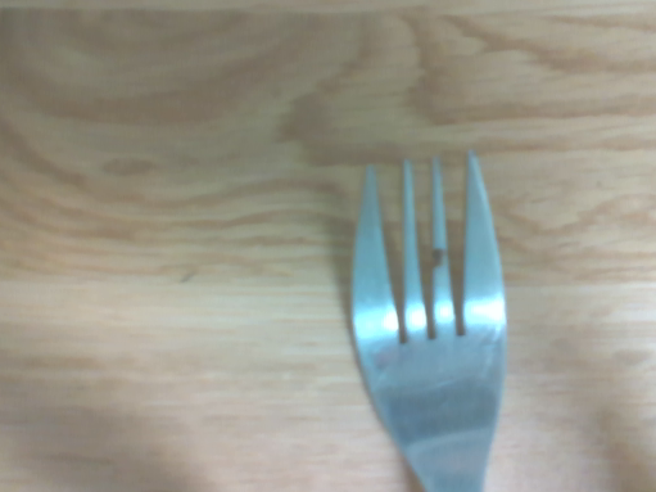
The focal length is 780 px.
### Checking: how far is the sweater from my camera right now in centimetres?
No sweater in view, so I can't say.

### How far is the fork from where the picture was taken in centimetres?
14.7 cm

